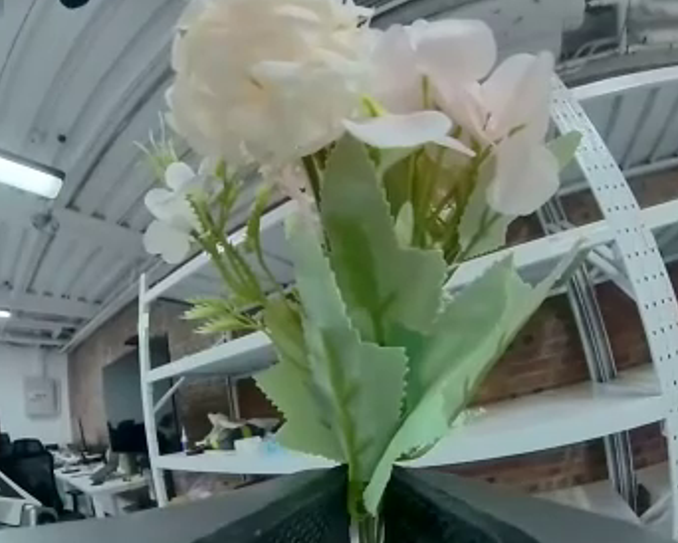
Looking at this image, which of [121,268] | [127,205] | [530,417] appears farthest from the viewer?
[121,268]

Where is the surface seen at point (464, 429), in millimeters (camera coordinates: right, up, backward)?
(349, -433, -712)

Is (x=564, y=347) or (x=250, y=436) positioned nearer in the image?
(x=564, y=347)

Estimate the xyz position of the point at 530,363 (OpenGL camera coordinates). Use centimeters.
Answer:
(80.6, -36.8, -106.9)

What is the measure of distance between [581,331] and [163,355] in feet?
6.733

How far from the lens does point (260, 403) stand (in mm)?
1687

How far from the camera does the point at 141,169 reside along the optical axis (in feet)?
6.576

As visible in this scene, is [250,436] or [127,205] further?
[127,205]

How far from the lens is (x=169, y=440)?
135.5 cm

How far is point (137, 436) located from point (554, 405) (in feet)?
7.645

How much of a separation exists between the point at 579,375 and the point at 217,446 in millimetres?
1587

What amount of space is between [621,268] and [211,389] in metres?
2.294

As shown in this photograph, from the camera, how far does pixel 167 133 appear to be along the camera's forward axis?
1.818 meters

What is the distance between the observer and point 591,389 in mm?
732

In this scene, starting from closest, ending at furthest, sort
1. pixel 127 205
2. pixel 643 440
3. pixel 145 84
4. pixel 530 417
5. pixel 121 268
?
pixel 530 417
pixel 643 440
pixel 145 84
pixel 127 205
pixel 121 268

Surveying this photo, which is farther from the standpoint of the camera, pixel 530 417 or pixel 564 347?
pixel 564 347

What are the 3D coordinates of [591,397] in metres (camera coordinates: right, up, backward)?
(0.716, -0.333, -0.625)

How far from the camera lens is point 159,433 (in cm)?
137.1

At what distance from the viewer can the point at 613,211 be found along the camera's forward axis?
546 mm

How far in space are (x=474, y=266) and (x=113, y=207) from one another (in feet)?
9.051

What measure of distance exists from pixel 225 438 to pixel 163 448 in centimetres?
55.7

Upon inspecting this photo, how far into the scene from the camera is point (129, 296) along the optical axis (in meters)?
2.870

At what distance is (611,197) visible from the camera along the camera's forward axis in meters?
0.556
